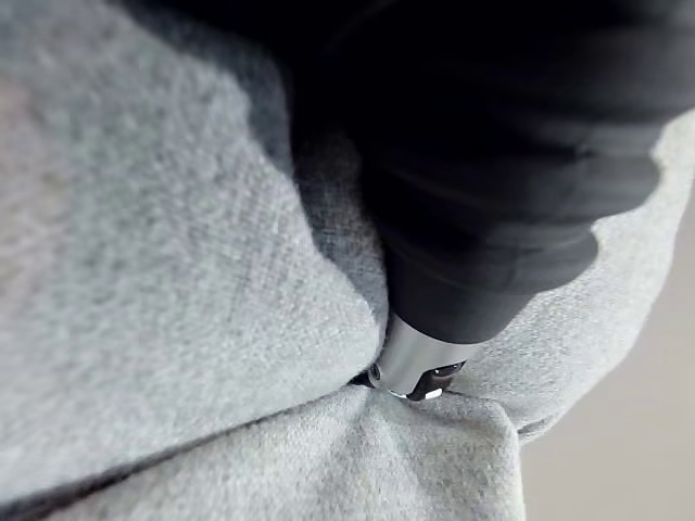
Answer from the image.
Is the spot at pixel 585,345 located more distant from the camera compared to the spot at pixel 551,271? (yes/no)
yes
How far are the spot at pixel 426,466 and the spot at pixel 552,151 from each other?
8.0 cm
What is the depth value of the spot at pixel 552,151?
5.0 cm
Range to the spot at pixel 376,396?
9.7 cm
From where this photo was taken, how far away is the spot at pixel 49,369?
4.1 cm
how far away is the spot at pixel 154,369 from the camera in this shot
5.1 cm
How far does the camera sit from the spot at pixel 426,466?
8.7 cm
